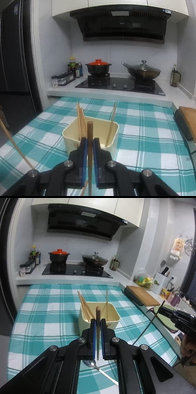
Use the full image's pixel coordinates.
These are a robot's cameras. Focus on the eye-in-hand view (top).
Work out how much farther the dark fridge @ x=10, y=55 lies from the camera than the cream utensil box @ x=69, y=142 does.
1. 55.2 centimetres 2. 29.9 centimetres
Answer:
1
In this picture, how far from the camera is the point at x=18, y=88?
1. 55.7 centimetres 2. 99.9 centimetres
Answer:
2
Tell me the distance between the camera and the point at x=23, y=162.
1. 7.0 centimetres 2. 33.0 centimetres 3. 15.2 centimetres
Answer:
2
